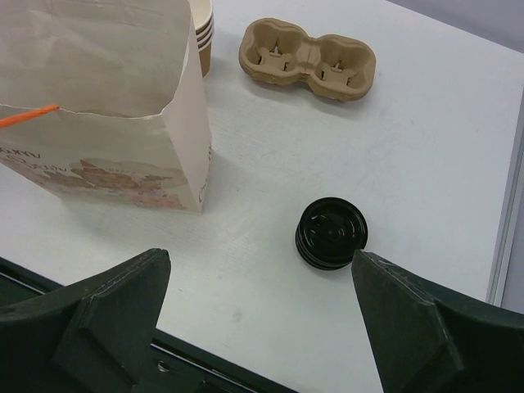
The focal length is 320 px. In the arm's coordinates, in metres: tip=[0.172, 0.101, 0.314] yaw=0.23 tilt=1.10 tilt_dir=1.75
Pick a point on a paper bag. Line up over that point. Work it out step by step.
Paper bag: at (126, 138)
Spot straight below the gripper: (237, 258)
Offset right in the image ≈ -0.090 m
Offset up in the image ≈ 0.081 m
Image right, in the arm's axes = (cos(yaw), sin(yaw)) = (cos(0.23), sin(0.23)) = (0.974, 0.228)
Image up, in the arm's axes = (-sin(yaw), cos(yaw)) = (-0.228, 0.974)
Move = offset right × image right + offset up × image up = -0.090 × (0.974, 0.228) + 0.081 × (-0.228, 0.974) = (-0.106, 0.058) m
Target = tip + move = (0.172, 0.101) + (-0.106, 0.058) = (0.066, 0.159) m
Length of the move = √((-0.106)² + 0.058²) = 0.121 m
Already lined up (within 0.02 m)? 0.121 ≥ 0.02, so no
